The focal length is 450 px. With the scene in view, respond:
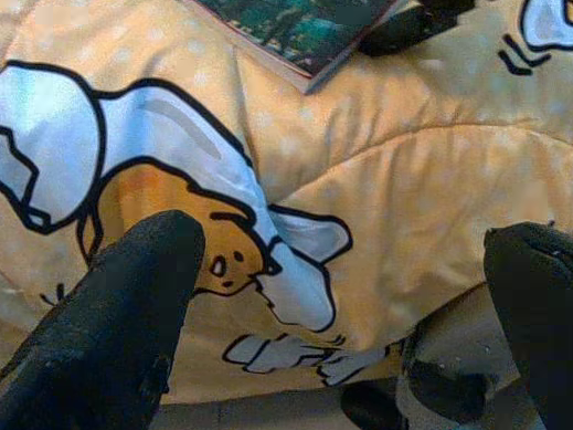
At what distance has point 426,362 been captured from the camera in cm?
49.3

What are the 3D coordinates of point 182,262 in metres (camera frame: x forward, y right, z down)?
(0.091, -0.020, 0.009)

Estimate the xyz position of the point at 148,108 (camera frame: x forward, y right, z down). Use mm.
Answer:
(297, -89, -69)

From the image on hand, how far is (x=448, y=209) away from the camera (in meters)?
0.344

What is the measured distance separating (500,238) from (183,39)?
0.891 feet

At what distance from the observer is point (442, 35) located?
335mm

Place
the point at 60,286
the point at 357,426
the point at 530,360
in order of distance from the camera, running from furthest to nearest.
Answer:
the point at 357,426 → the point at 60,286 → the point at 530,360

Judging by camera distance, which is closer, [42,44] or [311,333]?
[42,44]

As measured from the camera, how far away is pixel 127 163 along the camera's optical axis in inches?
11.90

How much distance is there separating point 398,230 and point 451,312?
15.5cm

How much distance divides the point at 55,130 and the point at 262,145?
0.133 metres

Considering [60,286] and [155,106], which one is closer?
[155,106]

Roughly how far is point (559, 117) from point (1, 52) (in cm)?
39.9

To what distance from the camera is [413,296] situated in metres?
0.405

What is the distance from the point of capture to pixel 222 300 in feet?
1.234

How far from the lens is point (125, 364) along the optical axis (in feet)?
0.219

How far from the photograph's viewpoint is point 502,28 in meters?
0.341

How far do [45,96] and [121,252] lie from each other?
267mm

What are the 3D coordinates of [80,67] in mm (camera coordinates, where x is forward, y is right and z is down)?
(303, -136, -97)

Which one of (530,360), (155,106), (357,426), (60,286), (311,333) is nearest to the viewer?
(530,360)

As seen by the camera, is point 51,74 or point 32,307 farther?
point 32,307

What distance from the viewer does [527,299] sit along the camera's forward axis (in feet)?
0.278

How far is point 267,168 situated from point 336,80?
0.082 m
